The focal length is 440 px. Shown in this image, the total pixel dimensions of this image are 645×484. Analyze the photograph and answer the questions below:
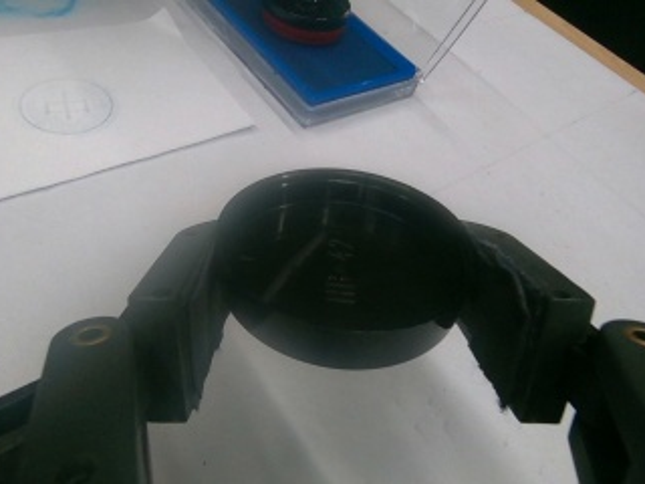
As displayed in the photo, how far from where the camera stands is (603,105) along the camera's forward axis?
1.104 feet

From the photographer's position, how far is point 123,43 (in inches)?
9.15

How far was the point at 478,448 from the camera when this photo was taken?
154 mm

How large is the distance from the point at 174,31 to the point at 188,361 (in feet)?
0.782

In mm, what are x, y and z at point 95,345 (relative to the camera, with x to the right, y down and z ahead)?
(-34, 15, 63)

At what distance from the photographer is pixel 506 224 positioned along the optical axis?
0.744 feet

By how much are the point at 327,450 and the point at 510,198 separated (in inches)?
6.65

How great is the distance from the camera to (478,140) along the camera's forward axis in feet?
0.872

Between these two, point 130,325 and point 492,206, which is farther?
point 492,206

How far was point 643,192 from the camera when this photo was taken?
0.279m

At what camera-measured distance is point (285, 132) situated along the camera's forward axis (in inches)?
8.82

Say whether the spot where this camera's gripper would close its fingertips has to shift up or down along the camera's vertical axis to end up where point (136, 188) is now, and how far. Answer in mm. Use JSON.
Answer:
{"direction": "up", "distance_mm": 31}

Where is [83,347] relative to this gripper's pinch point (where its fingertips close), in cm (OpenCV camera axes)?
(-3.9, 0.7, -5.0)

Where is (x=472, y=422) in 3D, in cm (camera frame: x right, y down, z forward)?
(5.4, 6.5, 15.9)

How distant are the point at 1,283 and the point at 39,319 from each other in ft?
0.065

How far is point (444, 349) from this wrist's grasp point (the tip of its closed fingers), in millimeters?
82

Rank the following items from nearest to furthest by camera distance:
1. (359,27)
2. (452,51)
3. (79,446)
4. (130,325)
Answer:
1. (79,446)
2. (130,325)
3. (359,27)
4. (452,51)

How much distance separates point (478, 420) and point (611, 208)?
0.562 feet

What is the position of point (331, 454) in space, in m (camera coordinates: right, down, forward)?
(0.003, 0.068, 0.139)

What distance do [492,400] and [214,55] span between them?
22.3 centimetres

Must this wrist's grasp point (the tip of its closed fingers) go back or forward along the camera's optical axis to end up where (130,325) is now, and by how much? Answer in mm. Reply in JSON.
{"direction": "back", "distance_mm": 45}

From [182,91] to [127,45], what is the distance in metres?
0.046

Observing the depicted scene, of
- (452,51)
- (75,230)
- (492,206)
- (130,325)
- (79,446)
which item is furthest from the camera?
(452,51)

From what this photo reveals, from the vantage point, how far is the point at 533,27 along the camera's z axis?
0.393 meters

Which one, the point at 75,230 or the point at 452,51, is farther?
the point at 452,51

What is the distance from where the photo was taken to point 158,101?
213 mm
